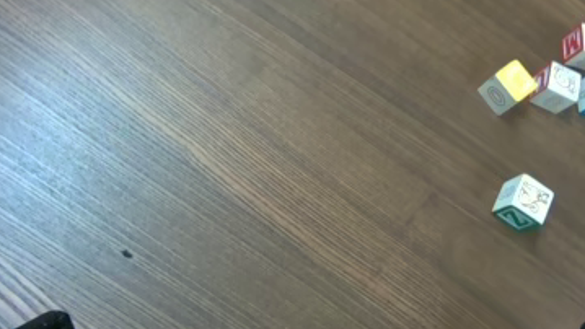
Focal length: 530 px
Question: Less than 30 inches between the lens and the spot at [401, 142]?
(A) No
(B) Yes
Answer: B

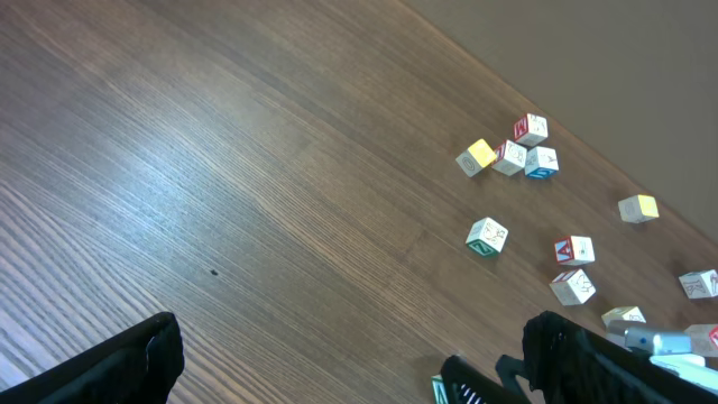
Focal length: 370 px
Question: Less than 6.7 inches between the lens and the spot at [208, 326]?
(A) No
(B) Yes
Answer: A

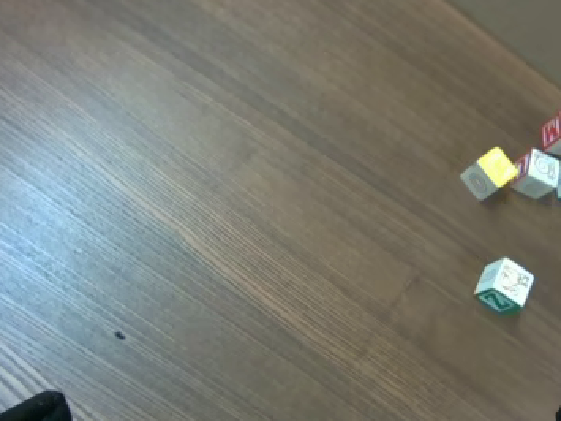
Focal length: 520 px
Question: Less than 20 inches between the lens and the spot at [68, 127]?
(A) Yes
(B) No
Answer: A

